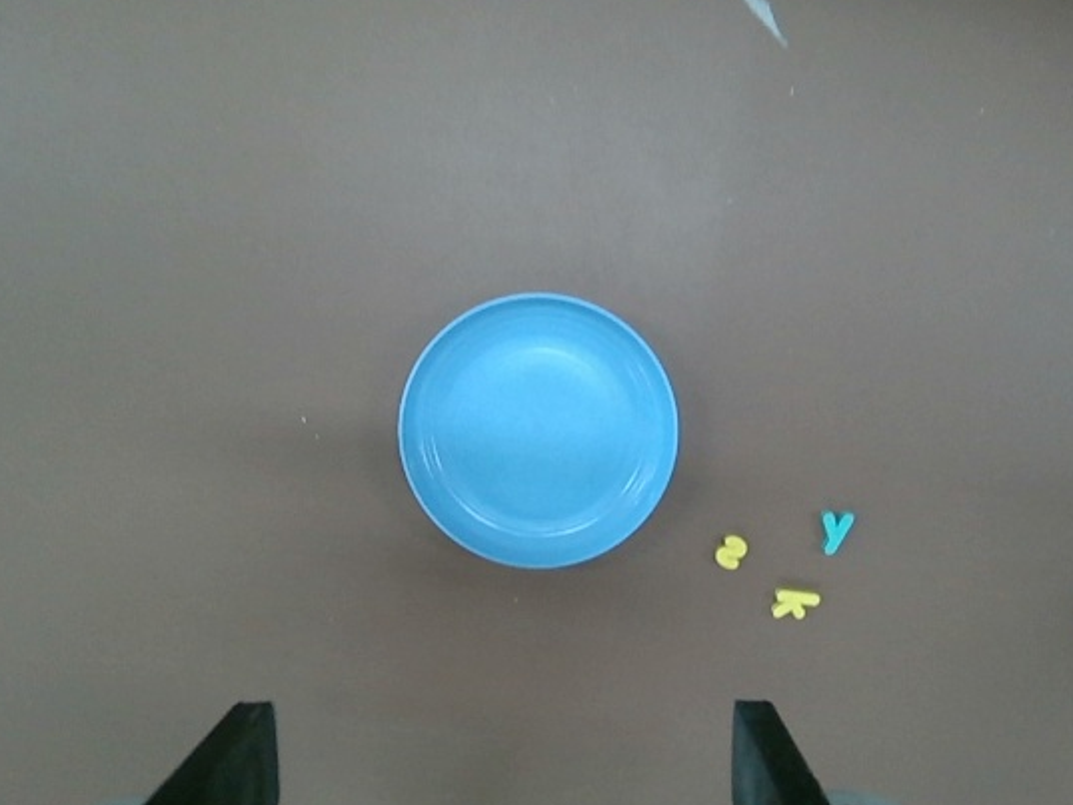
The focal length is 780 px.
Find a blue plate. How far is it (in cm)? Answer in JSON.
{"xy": [538, 416], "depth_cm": 56.6}
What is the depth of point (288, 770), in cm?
61.3
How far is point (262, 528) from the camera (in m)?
0.582
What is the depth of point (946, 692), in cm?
61.2
